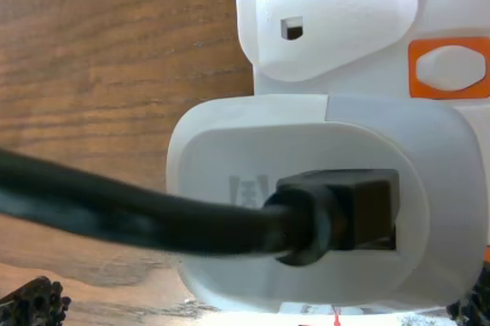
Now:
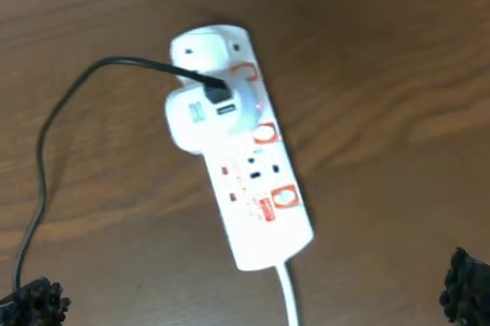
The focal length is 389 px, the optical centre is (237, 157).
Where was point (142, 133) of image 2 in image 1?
[149, 143]
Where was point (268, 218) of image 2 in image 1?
out of view
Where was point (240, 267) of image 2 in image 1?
out of view
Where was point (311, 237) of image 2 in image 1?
out of view
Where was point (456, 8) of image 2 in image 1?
out of view
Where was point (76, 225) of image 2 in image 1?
[15, 277]
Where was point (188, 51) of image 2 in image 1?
out of view
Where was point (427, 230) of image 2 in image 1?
out of view
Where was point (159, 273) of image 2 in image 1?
out of view
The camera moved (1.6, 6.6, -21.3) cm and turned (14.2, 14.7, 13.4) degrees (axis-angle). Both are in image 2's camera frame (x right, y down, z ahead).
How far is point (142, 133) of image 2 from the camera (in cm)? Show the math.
Same point in image 1: (149, 143)
Lens distortion: small
With the camera's turn undone = (149, 143) rotated by (-14.2, -14.7, -13.4) degrees = (42, 281)
Shift in y = 281 - 133 = 148 px
Pixels from centre = 281 - 157 = 124 px
Depth = (focal length * move down - pixels from centre * move ahead) / shift = (389 * 6.6 - 124 * (-21.3)) / 148 = (2567.4 - (-2641.2)) / 148 = 5208.6 / 148 = 35.2 cm
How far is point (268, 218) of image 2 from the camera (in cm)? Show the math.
Same point in image 1: out of view, so can't triangulate
Depth: about 30.3 cm
